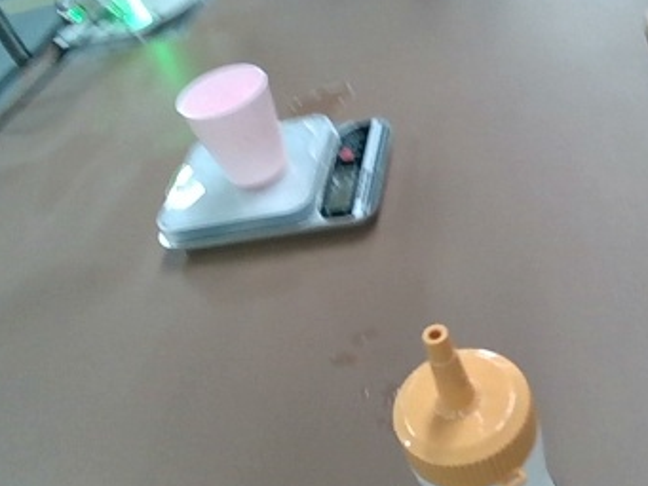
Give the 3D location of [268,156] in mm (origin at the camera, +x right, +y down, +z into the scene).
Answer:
(-45, -74, 644)

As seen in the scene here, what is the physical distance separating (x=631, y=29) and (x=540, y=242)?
0.318 metres

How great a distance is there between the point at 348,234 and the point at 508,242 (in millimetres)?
141

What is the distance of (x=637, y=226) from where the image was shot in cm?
52.1

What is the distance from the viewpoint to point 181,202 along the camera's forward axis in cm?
68.6

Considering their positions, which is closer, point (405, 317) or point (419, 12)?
point (405, 317)

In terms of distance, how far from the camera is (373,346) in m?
0.528

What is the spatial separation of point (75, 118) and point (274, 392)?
1.988ft

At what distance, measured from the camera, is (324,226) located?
62.2 cm

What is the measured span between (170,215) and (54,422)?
0.198 m

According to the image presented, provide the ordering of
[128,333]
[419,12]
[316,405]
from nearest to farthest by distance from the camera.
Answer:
[316,405] < [128,333] < [419,12]

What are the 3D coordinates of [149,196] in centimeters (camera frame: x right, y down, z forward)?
(-17.7, -4.7, 78.6)

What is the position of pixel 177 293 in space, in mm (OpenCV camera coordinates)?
(-123, 43, 650)

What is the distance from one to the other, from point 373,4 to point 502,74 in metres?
0.293

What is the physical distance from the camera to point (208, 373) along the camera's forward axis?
566mm

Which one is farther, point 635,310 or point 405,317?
point 405,317

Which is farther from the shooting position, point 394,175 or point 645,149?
point 394,175

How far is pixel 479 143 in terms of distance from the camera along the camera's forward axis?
2.180ft

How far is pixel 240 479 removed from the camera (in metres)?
0.483

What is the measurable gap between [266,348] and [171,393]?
77mm

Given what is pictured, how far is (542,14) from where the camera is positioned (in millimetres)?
805

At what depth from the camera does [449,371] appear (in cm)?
25.8

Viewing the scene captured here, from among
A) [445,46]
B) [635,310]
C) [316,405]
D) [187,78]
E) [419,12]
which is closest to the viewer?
[635,310]
